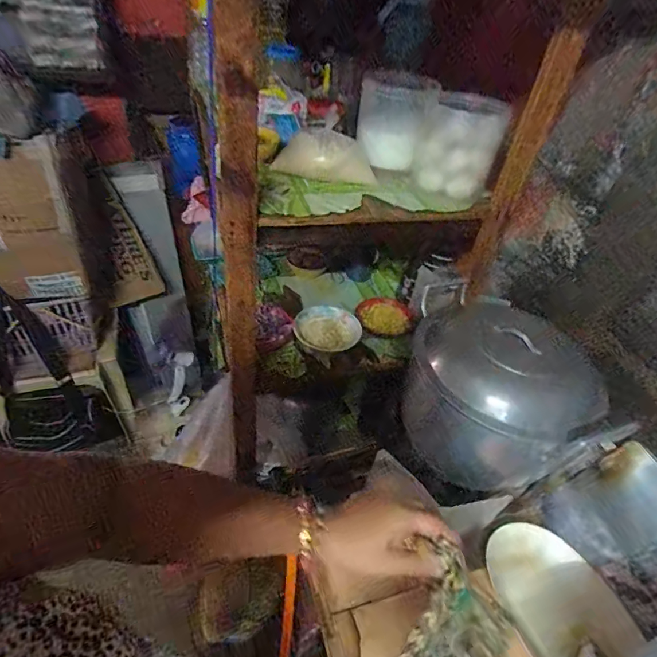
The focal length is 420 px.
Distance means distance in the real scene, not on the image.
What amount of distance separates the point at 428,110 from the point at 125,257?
44.85 inches

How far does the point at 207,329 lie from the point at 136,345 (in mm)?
227

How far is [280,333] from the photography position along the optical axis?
882mm

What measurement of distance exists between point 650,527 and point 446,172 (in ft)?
2.047

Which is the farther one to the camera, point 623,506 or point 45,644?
point 623,506

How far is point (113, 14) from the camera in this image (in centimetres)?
101.3

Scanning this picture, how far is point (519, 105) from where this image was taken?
669 millimetres

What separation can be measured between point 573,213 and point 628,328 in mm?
226

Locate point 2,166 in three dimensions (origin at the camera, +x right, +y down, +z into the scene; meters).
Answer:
(-0.739, -0.367, 0.949)

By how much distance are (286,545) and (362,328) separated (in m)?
0.620

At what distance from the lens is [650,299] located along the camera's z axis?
0.640 metres

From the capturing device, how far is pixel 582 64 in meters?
0.685

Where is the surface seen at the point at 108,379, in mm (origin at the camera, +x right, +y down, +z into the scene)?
(-719, 165, 1365)

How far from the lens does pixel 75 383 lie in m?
1.325

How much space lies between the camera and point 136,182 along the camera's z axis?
4.434 ft

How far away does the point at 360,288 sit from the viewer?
3.971 ft

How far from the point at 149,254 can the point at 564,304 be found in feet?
4.353

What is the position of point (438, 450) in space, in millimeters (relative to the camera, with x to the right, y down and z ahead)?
(175, 194, 665)

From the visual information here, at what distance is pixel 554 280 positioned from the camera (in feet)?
2.633

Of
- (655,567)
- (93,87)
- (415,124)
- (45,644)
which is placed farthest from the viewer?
(93,87)

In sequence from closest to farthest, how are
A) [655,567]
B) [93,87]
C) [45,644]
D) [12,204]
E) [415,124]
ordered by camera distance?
[45,644], [655,567], [415,124], [12,204], [93,87]

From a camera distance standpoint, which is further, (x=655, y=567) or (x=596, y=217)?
(x=596, y=217)
